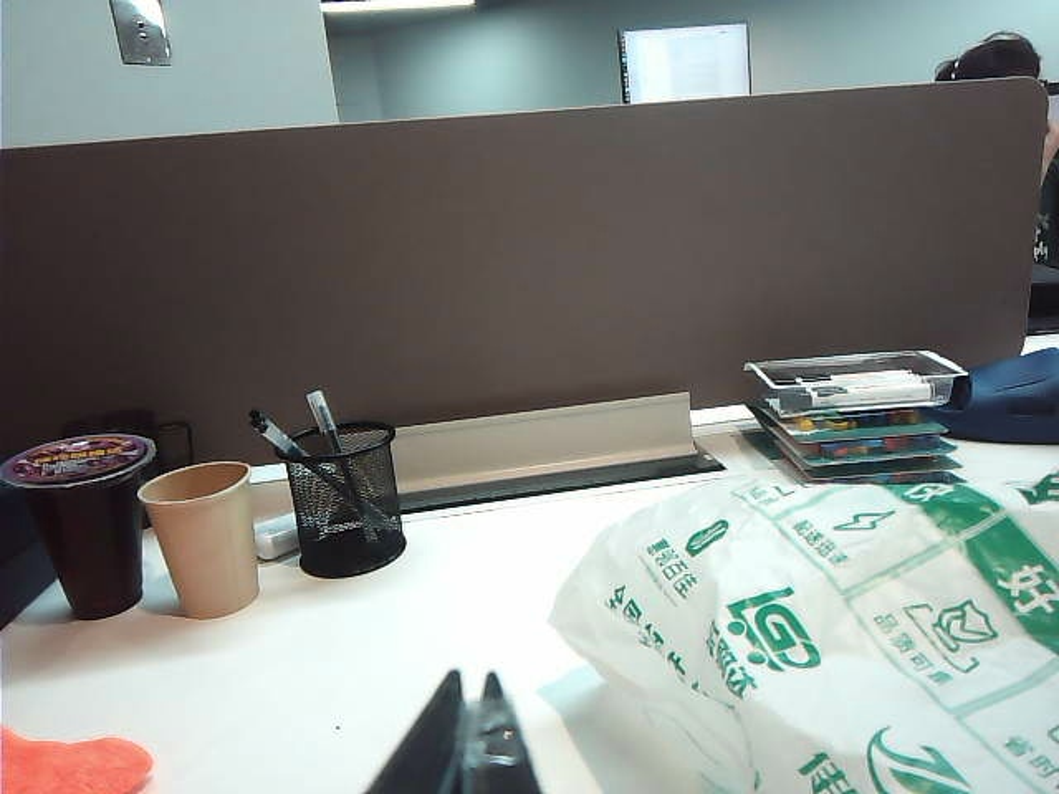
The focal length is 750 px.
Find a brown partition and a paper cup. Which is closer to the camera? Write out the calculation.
Brown partition: pixel (530, 282), depth ≈ 75.6 cm
Paper cup: pixel (202, 538), depth ≈ 50.4 cm
Comparison: 50.4 < 75.6
Answer: paper cup
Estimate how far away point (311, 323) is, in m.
0.733
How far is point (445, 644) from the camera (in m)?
0.473
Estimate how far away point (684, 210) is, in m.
0.762
